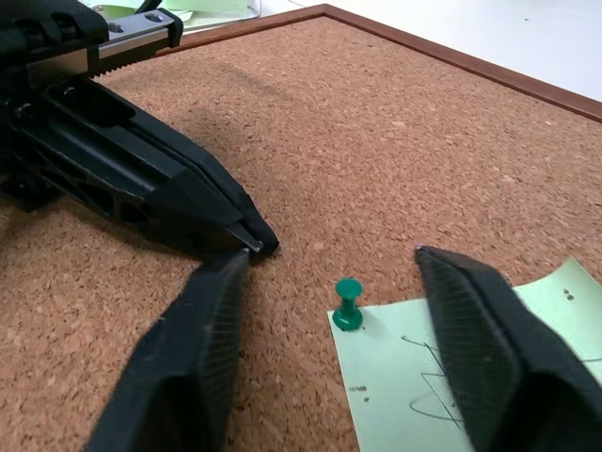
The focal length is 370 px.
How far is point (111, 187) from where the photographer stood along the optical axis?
0.096 meters

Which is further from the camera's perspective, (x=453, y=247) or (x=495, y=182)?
(x=495, y=182)

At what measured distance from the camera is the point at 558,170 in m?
0.147

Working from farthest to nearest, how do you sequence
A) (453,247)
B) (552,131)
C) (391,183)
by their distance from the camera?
(552,131) → (391,183) → (453,247)

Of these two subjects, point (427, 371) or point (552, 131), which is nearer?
point (427, 371)

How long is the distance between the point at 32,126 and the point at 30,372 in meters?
0.063

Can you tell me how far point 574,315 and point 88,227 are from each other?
148 millimetres

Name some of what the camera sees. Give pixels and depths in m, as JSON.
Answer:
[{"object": "pin", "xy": [348, 302], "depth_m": 0.091}]

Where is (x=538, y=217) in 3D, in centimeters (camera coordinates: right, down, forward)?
(8.5, -0.3, 12.8)

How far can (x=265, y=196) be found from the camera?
0.437 feet

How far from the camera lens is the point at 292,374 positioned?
0.290ft

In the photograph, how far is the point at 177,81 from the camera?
0.198 m

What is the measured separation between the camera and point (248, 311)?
3.94 inches

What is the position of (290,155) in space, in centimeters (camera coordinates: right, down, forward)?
(-0.2, -2.9, 15.0)

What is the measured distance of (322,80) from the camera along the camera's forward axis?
20.1 cm

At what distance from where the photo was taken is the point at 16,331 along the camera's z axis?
0.095 metres

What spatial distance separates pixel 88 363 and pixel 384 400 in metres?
0.071

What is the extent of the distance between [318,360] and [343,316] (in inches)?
0.51
